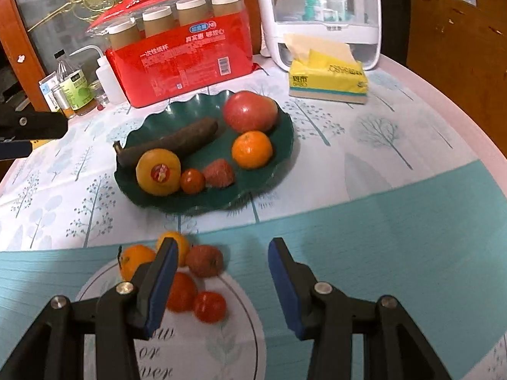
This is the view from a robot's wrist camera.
<question>If a tape measure were stretched from the yellow stickered fruit located at (159, 168) to the red apple located at (248, 111), which way would it unroll in the image, right or left?</question>
<answer>right</answer>
<question>If the wrist camera rolled 180 degrees about its lens axis, on which side of the yellow stickered fruit located at (159, 168) would the orange located at (252, 149) appear, right or left?</question>
<answer>left</answer>
<question>Assuming identical actual sizes, which would cover fewer pixels: the red apple located at (248, 111) or the tomato located at (210, 304)?</question>
<answer>the red apple</answer>
<question>Which of the tomato located at (210, 304) or the yellow stickered fruit located at (159, 168) would leave more free room in a box after being packed?</question>
<answer>the tomato</answer>
